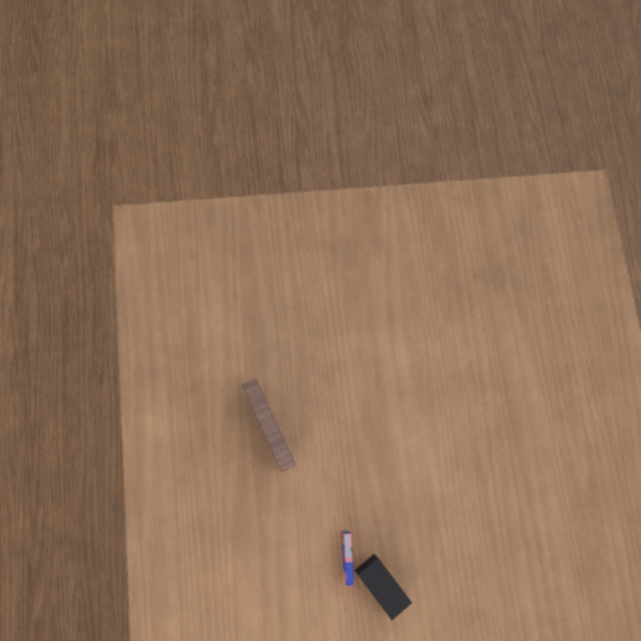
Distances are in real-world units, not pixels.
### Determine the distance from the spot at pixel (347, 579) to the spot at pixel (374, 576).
31 mm

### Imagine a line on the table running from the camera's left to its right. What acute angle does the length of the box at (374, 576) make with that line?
52 degrees

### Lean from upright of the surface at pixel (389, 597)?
90 degrees

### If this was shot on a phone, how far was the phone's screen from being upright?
76 degrees

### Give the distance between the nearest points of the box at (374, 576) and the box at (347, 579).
5 mm

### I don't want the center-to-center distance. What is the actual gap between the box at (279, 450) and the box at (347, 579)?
96 mm

